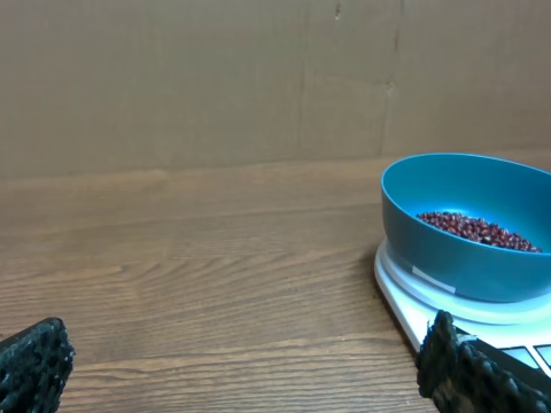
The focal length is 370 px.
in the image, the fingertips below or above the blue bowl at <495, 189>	below
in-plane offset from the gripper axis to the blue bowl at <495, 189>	right: 24.2 cm and down: 7.4 cm
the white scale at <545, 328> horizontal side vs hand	right
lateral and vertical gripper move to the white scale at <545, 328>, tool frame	right: 22.8 cm and down: 13.8 cm
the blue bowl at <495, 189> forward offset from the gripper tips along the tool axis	26.9 cm
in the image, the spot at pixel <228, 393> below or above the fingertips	below
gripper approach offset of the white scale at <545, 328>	14.5 cm
